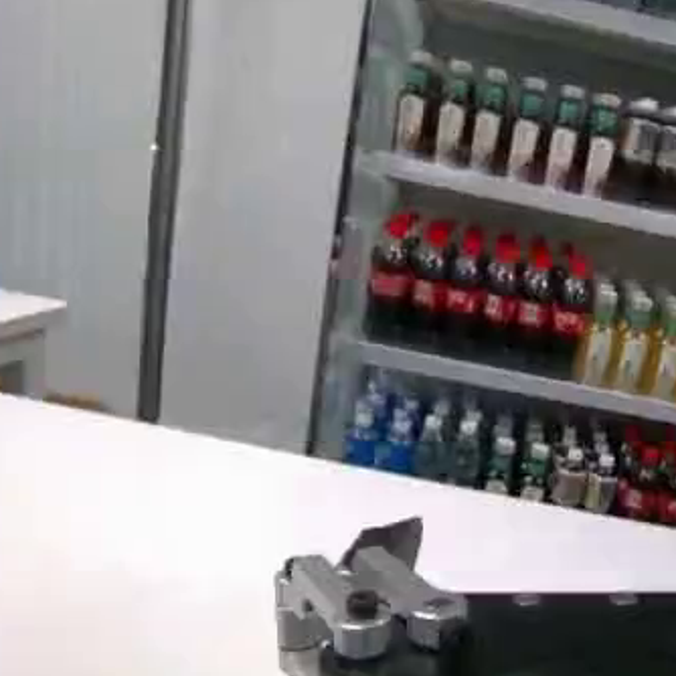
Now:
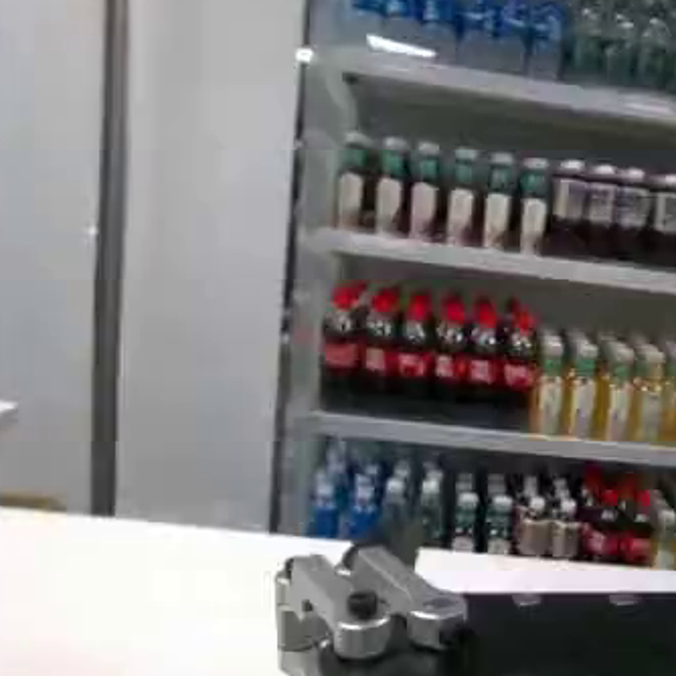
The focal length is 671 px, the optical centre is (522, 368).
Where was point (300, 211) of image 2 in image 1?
[358, 131]
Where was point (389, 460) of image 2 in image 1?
[429, 396]
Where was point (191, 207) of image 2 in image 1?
[249, 122]
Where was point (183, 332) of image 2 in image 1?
[234, 250]
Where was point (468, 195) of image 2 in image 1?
[533, 128]
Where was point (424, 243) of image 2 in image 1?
[483, 176]
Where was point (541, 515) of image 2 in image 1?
[578, 466]
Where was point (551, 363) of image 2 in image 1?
[603, 313]
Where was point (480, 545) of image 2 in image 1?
[513, 489]
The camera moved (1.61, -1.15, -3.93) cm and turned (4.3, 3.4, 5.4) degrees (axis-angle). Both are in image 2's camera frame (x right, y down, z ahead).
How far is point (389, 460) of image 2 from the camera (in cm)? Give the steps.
In image 1: (429, 396)
Lens distortion: small
Without the rotation = (429, 396) rotated by (-4.3, -3.4, -5.4) degrees = (393, 458)
Shift in x = 393 - 389 = 4 px, too small to triangulate
Estimated depth: about 153.9 cm
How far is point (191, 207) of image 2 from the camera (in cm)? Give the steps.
In image 1: (249, 122)
Lens distortion: small
Without the rotation = (249, 122) rotated by (-4.3, -3.4, -5.4) degrees = (188, 200)
Shift in y = 200 - 207 = -7 px, too small to triangulate
Estimated depth: about 180.1 cm
